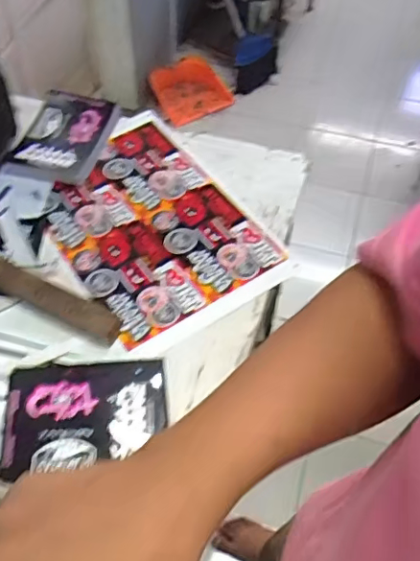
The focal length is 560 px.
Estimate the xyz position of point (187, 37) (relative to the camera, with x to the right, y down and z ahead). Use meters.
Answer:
(-0.107, -1.068, 2.473)

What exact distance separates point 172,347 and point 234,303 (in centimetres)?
13.0

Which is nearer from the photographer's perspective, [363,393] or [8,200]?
[363,393]

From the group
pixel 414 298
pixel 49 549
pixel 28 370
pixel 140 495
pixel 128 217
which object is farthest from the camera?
pixel 128 217

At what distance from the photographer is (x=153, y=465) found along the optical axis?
0.275m

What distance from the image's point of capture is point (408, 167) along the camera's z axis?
225.9 cm

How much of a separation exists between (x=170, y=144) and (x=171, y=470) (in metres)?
0.922

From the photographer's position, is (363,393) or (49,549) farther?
(363,393)

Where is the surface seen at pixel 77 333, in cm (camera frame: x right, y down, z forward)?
(-20.2, 7.9, 83.0)

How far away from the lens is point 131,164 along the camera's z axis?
3.482 feet

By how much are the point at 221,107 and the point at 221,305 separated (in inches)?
67.21

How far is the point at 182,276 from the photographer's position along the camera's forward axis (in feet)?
2.955

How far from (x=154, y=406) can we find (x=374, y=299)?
0.463 metres

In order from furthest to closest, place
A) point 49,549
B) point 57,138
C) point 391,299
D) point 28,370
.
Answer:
point 57,138 → point 28,370 → point 391,299 → point 49,549

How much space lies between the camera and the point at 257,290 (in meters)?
0.900

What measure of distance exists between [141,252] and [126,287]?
78 millimetres

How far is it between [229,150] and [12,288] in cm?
49.7

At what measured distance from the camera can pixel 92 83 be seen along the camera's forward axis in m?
2.287

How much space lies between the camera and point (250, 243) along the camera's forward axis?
3.100ft

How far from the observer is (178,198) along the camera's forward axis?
1.004 meters

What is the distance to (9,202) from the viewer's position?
38.82 inches

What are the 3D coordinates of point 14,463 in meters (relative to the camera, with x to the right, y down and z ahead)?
(-0.254, 0.236, 0.707)

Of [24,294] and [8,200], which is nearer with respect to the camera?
[24,294]
